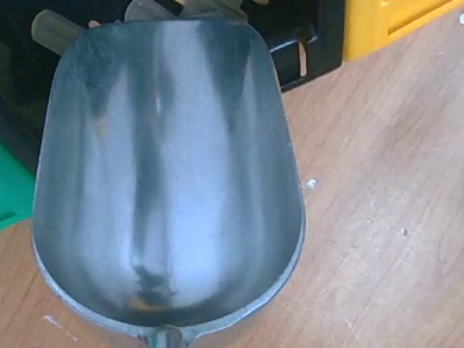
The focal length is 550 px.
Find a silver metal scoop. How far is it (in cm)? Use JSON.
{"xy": [171, 222], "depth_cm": 11.6}
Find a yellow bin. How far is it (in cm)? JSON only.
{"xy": [390, 2], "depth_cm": 18.4}
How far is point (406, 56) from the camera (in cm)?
23.5
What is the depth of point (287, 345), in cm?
26.4
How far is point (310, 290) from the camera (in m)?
0.26
